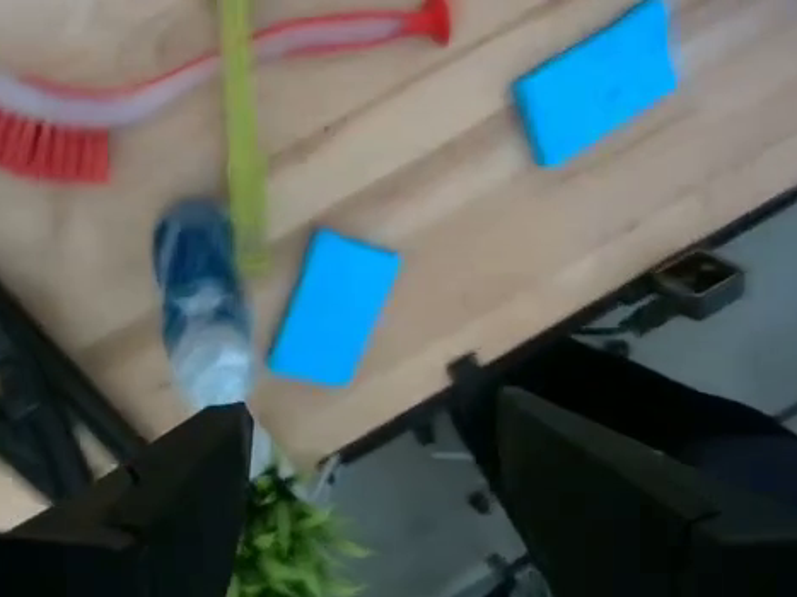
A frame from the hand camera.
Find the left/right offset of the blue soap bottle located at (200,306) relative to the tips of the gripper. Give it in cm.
Around 5.8 cm left.
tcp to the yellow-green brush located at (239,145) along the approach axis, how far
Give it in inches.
Around 8.9 in to go.
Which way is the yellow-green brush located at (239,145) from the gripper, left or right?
Hmm, left.
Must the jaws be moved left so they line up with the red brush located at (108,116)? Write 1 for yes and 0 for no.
1
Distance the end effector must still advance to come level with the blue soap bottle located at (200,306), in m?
0.117 m in the pointing direction.
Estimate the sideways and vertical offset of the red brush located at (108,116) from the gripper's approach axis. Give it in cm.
Shift 11.6 cm left and 5.3 cm up.
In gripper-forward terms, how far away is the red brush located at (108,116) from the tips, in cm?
19.7 cm along the approach axis.
